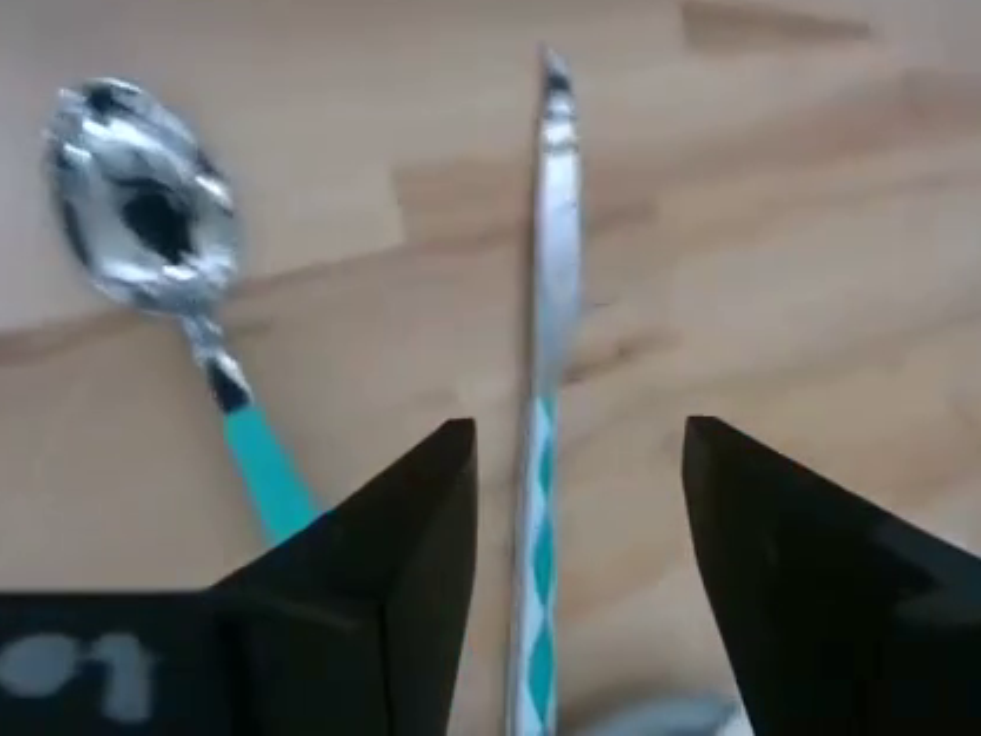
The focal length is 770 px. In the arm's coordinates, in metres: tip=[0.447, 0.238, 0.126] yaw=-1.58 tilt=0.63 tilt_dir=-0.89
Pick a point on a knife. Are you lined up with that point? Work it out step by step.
Knife: at (551, 264)
Where the gripper would land, going straight down: (347, 400)
Gap right in the image ≈ 0.065 m
Gap up in the image ≈ 0.042 m
Image right, in the arm's axes = (cos(yaw), sin(yaw)) = (cos(-1.58), sin(-1.58)) = (-0.009, -1.000)
Image up, in the arm's axes = (-sin(yaw), cos(yaw)) = (1.000, -0.009)
Move = gap right * image right + gap up * image up = 0.065 * (-0.009, -1.000) + 0.042 * (1.000, -0.009) = (0.041, -0.065) m
Target = tip + move = (0.447, 0.238) + (0.041, -0.065) = (0.488, 0.173) m
Length of the move = sqrt(0.041^2 + (-0.065)^2) = 0.077 m
Lined up (within 0.02 m)? 0.077 >= 0.02, so no
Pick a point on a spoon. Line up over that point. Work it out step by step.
Spoon: at (147, 217)
Where the gripper would land, going straight down: (347, 400)
Gap right in the image ≈ -0.053 m
Gap up in the image ≈ 0.046 m
Image right, in the arm's axes = (cos(yaw), sin(yaw)) = (cos(-1.58), sin(-1.58)) = (-0.009, -1.000)
Image up, in the arm's axes = (-sin(yaw), cos(yaw)) = (1.000, -0.009)
Move = gap right * image right + gap up * image up = -0.053 * (-0.009, -1.000) + 0.046 * (1.000, -0.009) = (0.046, 0.053) m
Target = tip + move = (0.447, 0.238) + (0.046, 0.053) = (0.493, 0.291) m
Length of the move = sqrt(0.046^2 + 0.053^2) = 0.070 m
Already lined up (within 0.02 m)? 0.070 >= 0.02, so no
